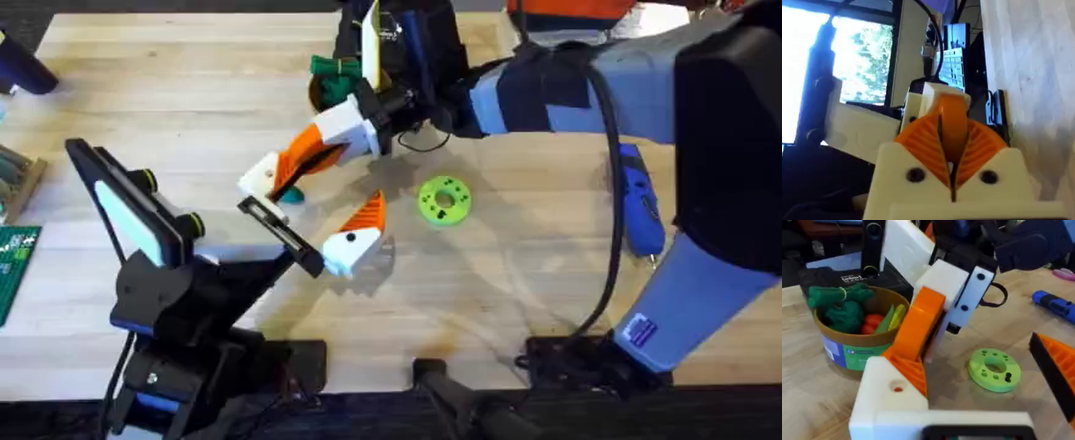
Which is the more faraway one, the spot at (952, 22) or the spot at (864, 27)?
The spot at (864, 27).

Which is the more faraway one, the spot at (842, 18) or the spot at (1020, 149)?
The spot at (842, 18).

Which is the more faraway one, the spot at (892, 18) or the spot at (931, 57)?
The spot at (892, 18).

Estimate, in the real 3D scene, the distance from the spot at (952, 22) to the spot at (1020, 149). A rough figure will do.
1.3 meters.

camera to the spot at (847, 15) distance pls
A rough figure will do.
3.0 meters.

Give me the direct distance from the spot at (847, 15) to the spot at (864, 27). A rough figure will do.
0.2 meters.

